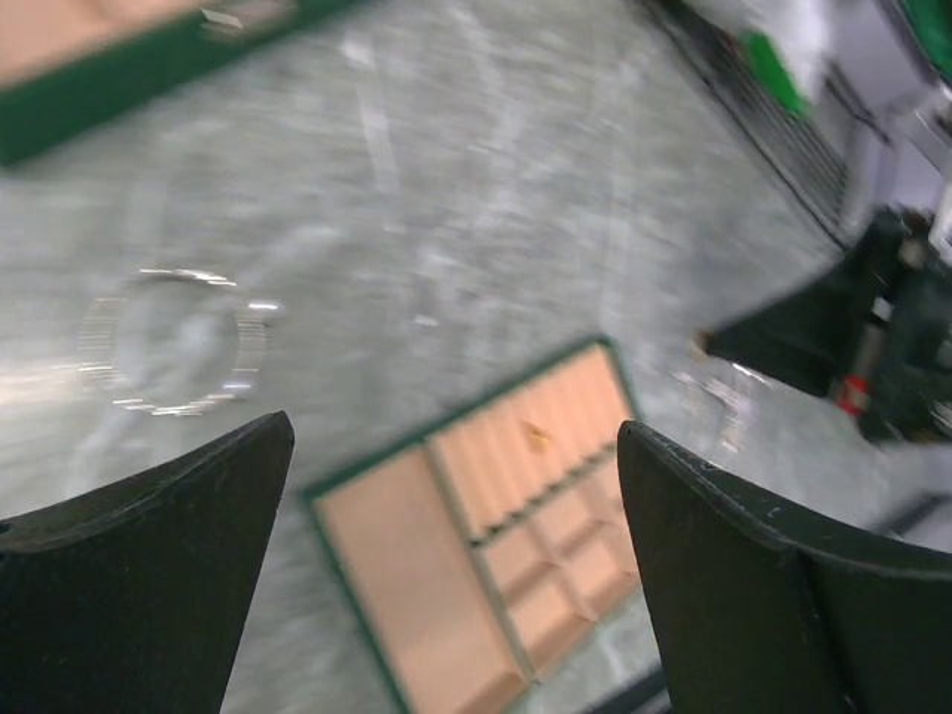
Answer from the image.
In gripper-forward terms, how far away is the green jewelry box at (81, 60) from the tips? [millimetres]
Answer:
136
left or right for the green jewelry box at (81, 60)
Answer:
left
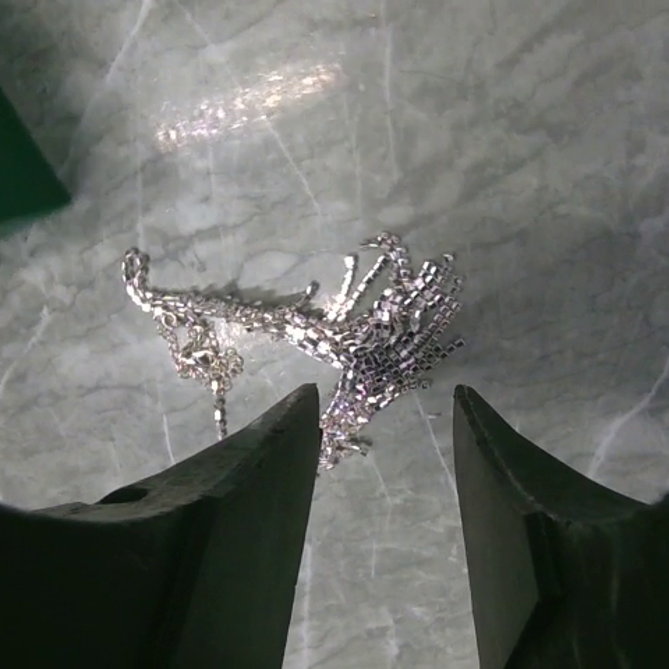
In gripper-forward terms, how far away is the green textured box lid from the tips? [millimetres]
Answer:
35
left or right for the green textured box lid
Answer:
left
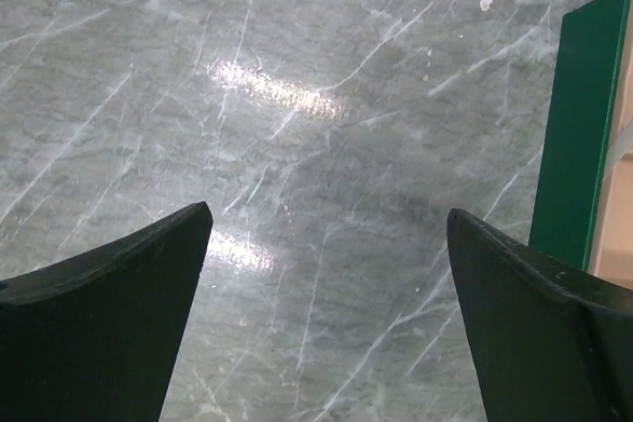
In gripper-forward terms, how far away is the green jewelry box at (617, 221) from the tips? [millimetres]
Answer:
69
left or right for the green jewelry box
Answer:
right
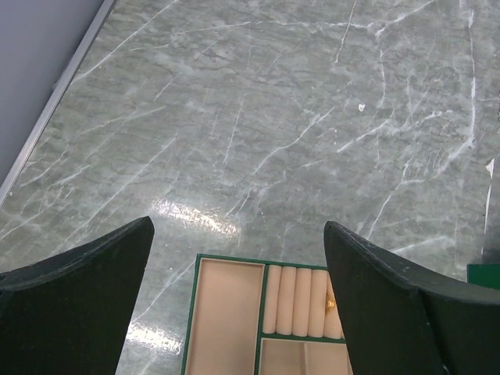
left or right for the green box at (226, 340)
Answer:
left
